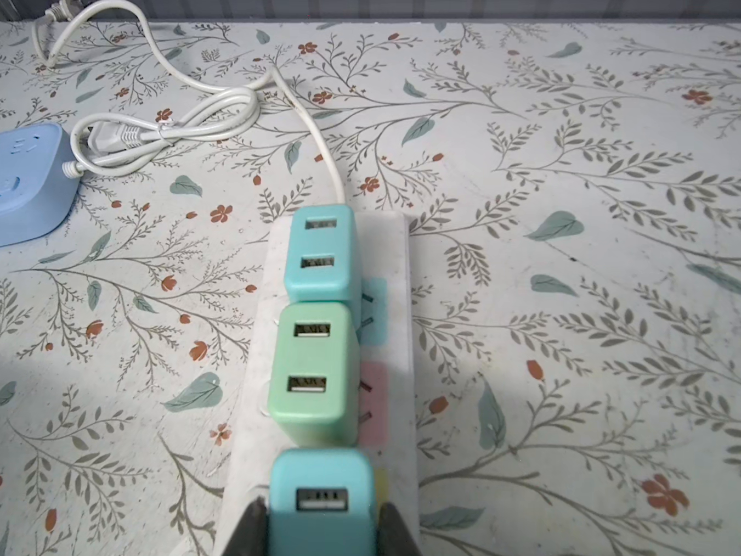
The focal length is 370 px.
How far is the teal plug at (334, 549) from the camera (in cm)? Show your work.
Physical size ≈ 2.4 cm
Edges: (268, 549), (375, 549)
Apparent size = 375 - 268 = 107 px
Depth = focal length · physical size / apparent size = 370 · 2.4 / 107 = 8.3 cm
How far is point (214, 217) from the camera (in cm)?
26.7
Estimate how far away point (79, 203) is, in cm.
29.9
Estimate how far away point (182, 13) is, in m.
0.459
